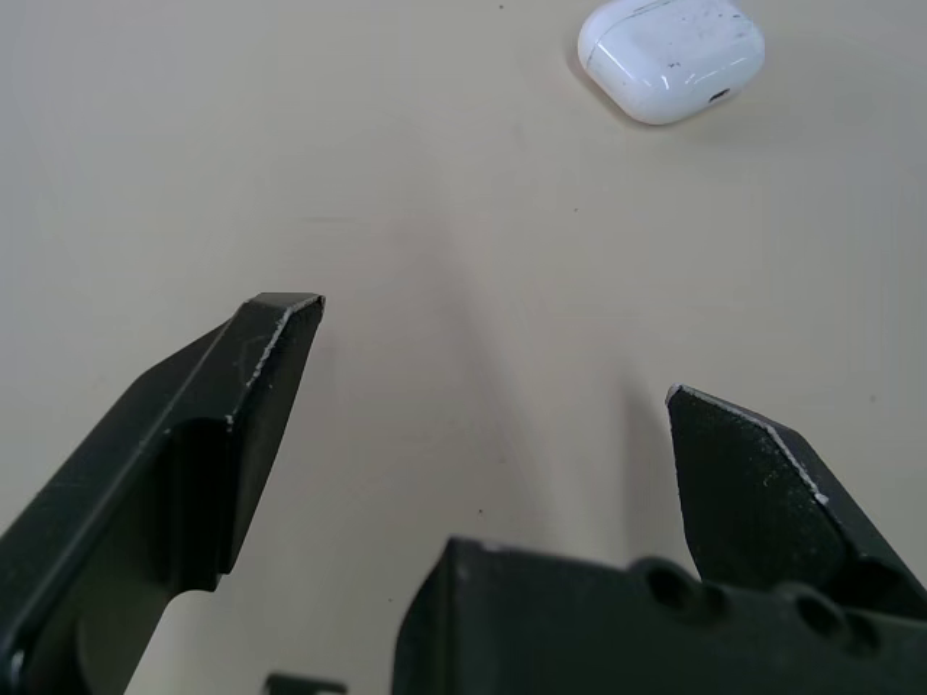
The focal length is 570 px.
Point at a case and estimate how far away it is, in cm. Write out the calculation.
Position in the image: (669, 57)
Opposite edges: (580, 62), (762, 62)
Apparent size = 762 − 580 = 182 px
Real size ≈ 4.7 cm
Distance = focal length × real size / apparent size = 570 × 4.7 / 182 = 14.7 cm
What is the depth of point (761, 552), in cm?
7.6
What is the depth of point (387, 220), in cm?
13.6
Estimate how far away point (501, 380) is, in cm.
11.9
